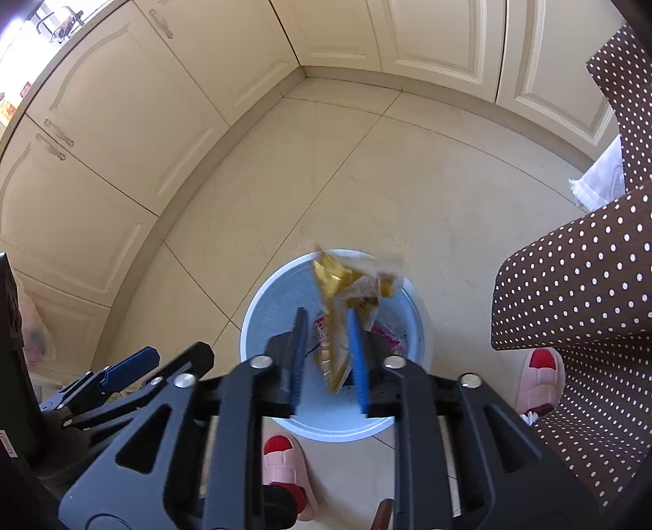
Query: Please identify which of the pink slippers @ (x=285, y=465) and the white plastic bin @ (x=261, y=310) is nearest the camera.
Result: The white plastic bin.
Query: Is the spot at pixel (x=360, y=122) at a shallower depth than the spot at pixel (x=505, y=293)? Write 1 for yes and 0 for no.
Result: 0
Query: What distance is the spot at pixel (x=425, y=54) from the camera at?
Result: 22 in.
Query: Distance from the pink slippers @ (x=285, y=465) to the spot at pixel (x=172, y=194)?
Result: 35 in.
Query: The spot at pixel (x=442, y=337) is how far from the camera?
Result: 19 in.
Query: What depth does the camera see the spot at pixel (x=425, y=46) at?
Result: 21 in.
